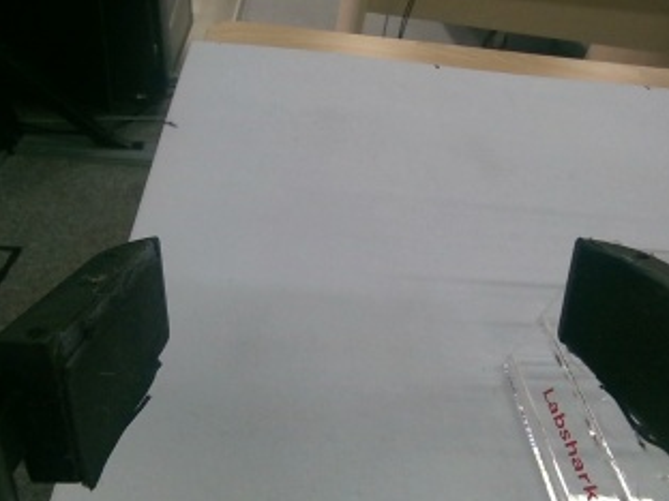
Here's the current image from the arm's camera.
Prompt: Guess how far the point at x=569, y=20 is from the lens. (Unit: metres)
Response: 1.502 metres.

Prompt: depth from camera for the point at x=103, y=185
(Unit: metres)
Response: 1.208 metres.

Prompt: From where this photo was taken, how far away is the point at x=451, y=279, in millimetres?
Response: 226 millimetres.

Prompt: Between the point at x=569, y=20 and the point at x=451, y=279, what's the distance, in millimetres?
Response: 1630 millimetres.

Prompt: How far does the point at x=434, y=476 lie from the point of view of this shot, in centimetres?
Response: 16.1 centimetres.

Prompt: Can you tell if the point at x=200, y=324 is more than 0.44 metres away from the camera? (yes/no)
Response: No.

